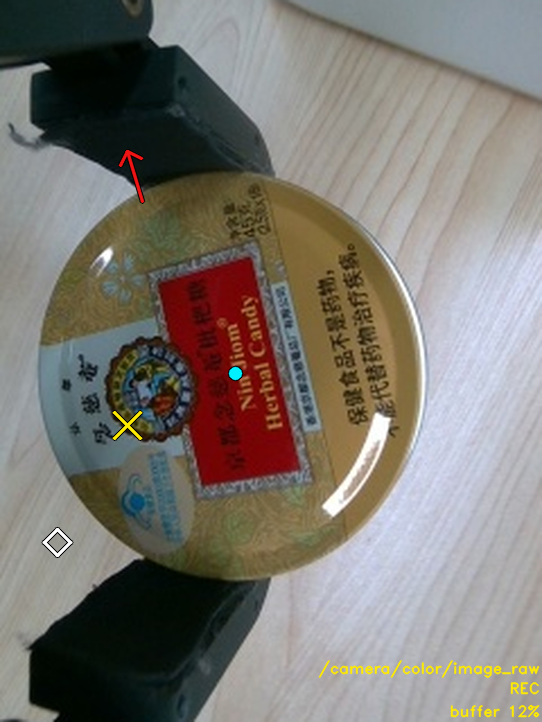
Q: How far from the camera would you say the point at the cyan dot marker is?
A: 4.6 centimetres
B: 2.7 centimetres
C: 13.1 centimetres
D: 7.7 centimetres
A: D
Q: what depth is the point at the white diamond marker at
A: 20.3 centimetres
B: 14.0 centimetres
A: A
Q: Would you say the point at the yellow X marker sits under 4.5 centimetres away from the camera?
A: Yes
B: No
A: B
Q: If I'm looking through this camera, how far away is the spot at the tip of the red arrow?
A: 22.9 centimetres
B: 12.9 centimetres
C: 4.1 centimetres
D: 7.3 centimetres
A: D
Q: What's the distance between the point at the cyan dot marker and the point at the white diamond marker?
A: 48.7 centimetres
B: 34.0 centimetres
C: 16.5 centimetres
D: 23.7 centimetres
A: C
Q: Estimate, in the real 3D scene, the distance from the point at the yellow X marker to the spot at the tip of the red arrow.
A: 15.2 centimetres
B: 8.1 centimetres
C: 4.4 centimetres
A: C
